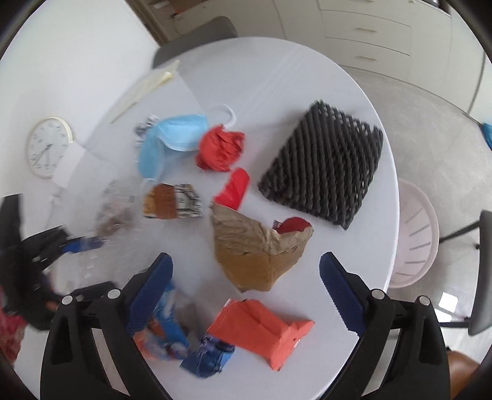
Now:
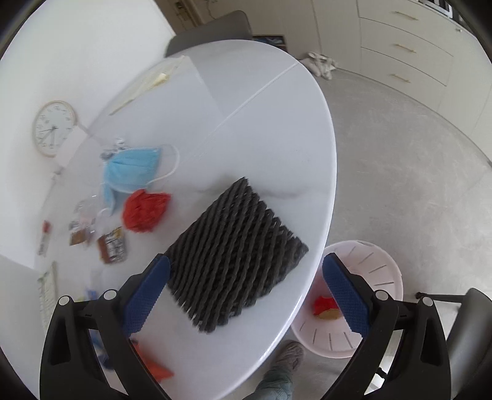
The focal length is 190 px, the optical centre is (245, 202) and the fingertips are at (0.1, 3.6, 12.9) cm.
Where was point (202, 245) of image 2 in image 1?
[310, 148]
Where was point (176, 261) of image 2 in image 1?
[288, 170]
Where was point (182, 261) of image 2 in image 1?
[295, 167]
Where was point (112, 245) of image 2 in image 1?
[184, 196]
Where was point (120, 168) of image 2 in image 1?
[168, 129]
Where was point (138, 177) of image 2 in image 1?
[191, 135]
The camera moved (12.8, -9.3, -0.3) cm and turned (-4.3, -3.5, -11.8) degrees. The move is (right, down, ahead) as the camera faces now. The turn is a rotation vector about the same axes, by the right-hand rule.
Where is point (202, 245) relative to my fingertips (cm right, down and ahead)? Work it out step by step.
In image 1: (310, 148)
Lens distortion: small
Corrected for the turn = (310, 148) rotated by (4.3, 3.5, 11.8) degrees = (337, 147)
Disparity in x = 337 - 202 = 135 px
Pixels from centre = 337 - 245 = 92 px
Depth = (focal length * move right - pixels from centre * move ahead) / disparity = (190 * 12.8 - 92 * (-0.3)) / 135 = (2432 - (-27.6)) / 135 = 2459.6 / 135 = 18.2 cm
Right of the camera: about -4.3 cm
Down from the camera: about 4.2 cm
From the fingertips = (right, down, depth) - fingertips = (-4.3, 4.2, 18.2) - (0.1, 3.6, 12.9) = (-4.4, 0.6, 5.3) cm
Between the fingers? no
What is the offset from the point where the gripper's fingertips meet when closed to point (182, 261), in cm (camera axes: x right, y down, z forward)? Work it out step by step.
In image 1: (295, 167)
Lens distortion: small
Corrected for the turn = (295, 167) rotated by (4.3, 3.5, 11.8) degrees = (316, 164)
Disparity in x = 316 - 182 = 134 px
Pixels from centre = 316 - 245 = 71 px
Depth = (focal length * move right - pixels from centre * move ahead) / disparity = (190 * 12.8 - 71 * (-0.3)) / 134 = (2432 - (-21.3)) / 134 = 2453.3 / 134 = 18.3 cm
Right of the camera: about -6.5 cm
Down from the camera: about 6.1 cm
From the fingertips = (right, down, depth) - fingertips = (-6.5, 6.1, 18.3) - (0.1, 3.6, 12.9) = (-6.6, 2.5, 5.4) cm
Between the fingers? no
